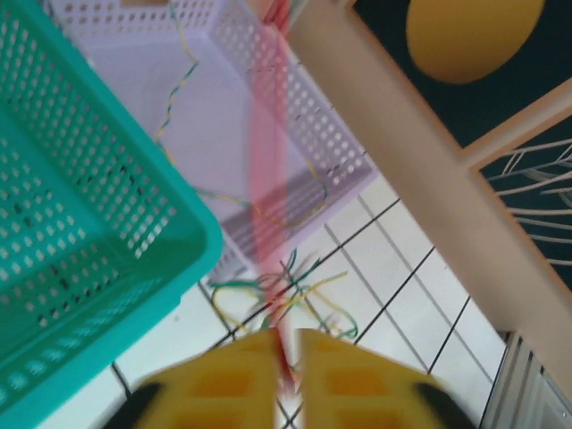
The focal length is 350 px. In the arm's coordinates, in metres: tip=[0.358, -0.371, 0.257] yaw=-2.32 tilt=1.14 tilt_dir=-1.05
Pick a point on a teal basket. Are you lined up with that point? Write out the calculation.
Teal basket: pixel (108, 236)
Where the gripper would land if lowered vertically: (114, 412)
Error right in the picture ≈ -0.041 m
Error up in the picture ≈ 0.137 m
Picture right, in the arm's axes = (cos(yaw), sin(yaw)) = (cos(-2.32), sin(-2.32)) = (-0.681, -0.732)
Picture up, in the arm's axes = (-sin(yaw), cos(yaw)) = (0.732, -0.681)
Move = error right × picture right + error up × picture up = -0.041 × (-0.681, -0.732) + 0.137 × (0.732, -0.681) = (0.128, -0.063) m
Goal = tip + move = (0.358, -0.371) + (0.128, -0.063) = (0.486, -0.434) m
Distance to move = √(0.128² + (-0.063)²) = 0.143 m
Lined up (within 0.02 m)? 0.143 ≥ 0.02, so no
